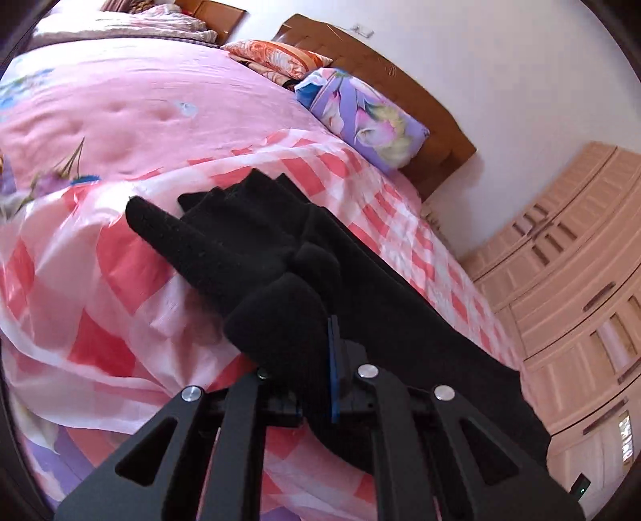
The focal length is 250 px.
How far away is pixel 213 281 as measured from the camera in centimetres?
9.3

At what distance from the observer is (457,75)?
120.5 cm

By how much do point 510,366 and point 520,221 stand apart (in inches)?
59.02

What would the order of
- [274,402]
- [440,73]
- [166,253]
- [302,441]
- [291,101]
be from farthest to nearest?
[440,73], [291,101], [302,441], [166,253], [274,402]

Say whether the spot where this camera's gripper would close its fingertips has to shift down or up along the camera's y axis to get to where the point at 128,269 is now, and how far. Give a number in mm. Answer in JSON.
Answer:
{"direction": "up", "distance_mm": 32}

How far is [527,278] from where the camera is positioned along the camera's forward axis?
3.440 feet

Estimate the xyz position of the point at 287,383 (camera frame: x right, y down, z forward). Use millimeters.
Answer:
(-11, 39, 74)

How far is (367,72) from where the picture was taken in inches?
52.88

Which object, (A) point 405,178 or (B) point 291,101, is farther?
(A) point 405,178

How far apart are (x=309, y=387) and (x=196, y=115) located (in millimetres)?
550

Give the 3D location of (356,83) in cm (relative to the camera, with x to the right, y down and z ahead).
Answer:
(18.5, -91.1, 100.4)

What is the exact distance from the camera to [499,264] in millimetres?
1358

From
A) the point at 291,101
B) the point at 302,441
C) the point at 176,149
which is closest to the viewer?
the point at 302,441

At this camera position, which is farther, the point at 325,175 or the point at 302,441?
the point at 325,175

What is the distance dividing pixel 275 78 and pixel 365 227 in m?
1.251

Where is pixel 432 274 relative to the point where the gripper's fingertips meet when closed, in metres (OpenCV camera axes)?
(0.199, -0.016, 0.273)

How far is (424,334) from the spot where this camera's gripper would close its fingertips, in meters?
0.124

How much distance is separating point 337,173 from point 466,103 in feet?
5.717

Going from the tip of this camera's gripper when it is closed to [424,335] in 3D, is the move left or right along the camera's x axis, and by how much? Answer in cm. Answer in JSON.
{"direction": "right", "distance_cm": 9.5}

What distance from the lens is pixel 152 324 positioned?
0.104 m

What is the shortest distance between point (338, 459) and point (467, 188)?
6.442 ft

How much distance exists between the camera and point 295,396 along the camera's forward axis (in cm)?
7.3

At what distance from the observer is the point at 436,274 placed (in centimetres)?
41.6

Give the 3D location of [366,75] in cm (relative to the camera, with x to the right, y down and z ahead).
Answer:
(32.8, -132.8, 134.9)

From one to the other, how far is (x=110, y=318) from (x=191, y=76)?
2.559 ft

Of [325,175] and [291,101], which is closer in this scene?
[325,175]

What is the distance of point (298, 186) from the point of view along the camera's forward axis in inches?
10.57
